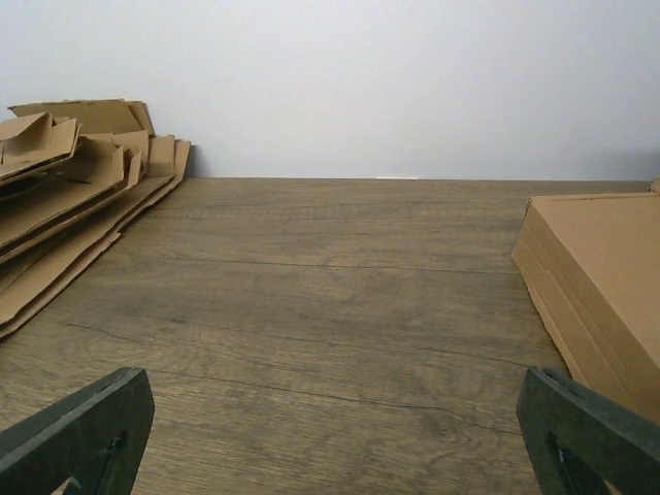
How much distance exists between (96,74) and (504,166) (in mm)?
512

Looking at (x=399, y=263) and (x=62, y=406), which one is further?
(x=399, y=263)

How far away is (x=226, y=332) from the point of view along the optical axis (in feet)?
0.914

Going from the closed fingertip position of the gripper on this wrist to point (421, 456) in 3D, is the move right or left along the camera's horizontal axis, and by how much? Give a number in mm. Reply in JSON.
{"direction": "right", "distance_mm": 44}

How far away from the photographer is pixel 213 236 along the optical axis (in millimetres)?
387

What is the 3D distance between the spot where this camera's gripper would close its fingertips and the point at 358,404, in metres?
0.140

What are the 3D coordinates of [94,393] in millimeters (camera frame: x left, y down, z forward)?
(45, 28, 76)

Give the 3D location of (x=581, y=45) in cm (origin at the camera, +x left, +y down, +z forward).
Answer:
(-24.6, -19.6, 38.6)

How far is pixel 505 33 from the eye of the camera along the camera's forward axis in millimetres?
391

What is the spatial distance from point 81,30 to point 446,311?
514mm

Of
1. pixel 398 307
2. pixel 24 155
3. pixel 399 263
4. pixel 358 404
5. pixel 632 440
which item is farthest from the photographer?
pixel 24 155

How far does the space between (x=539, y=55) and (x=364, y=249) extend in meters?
0.268

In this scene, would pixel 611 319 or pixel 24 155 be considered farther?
pixel 24 155

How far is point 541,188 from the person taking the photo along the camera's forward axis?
41.3 cm

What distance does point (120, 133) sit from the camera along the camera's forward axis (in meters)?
0.522

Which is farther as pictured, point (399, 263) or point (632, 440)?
point (399, 263)

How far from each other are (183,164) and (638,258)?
0.467 m

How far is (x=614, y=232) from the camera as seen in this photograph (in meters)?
0.249

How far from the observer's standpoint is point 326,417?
0.219 metres

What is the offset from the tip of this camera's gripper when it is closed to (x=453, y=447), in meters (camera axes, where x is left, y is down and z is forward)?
(-0.061, 0.065, 0.104)

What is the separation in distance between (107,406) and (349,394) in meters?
0.170

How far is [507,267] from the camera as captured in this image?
0.313 metres

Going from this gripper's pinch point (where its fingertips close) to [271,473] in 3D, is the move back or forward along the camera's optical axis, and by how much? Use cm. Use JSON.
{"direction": "forward", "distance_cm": 10.1}

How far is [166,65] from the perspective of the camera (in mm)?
473

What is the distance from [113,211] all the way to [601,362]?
1.416 feet

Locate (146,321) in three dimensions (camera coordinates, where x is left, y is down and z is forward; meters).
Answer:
(0.134, 0.054, 0.296)

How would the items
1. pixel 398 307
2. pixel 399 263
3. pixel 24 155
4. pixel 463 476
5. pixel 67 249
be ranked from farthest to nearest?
pixel 24 155 → pixel 67 249 → pixel 399 263 → pixel 398 307 → pixel 463 476
